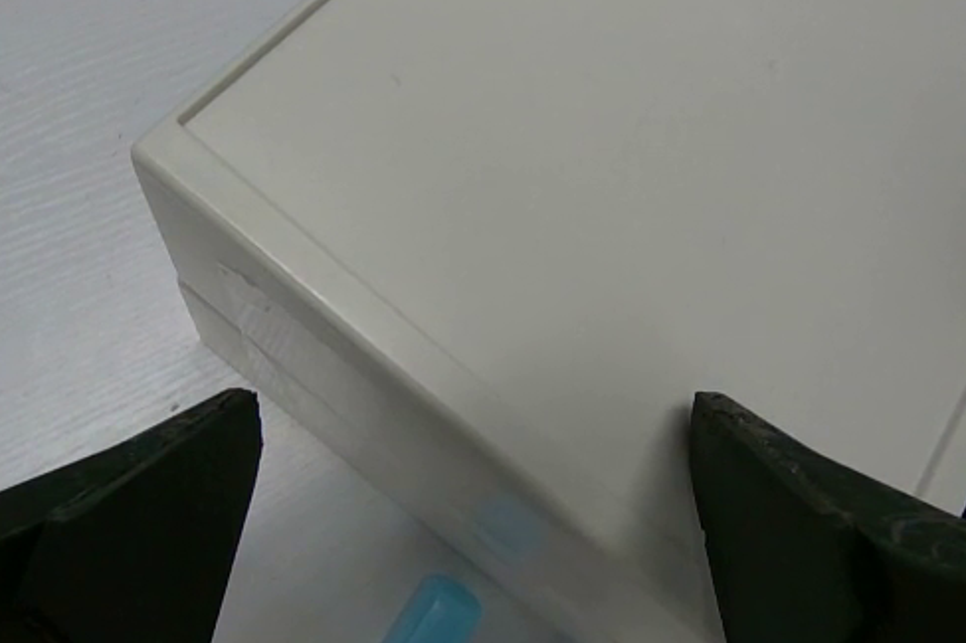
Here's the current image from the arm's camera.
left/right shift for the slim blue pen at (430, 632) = left by 1.8 cm
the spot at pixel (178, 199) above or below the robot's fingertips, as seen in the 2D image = above
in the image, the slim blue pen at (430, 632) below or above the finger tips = below
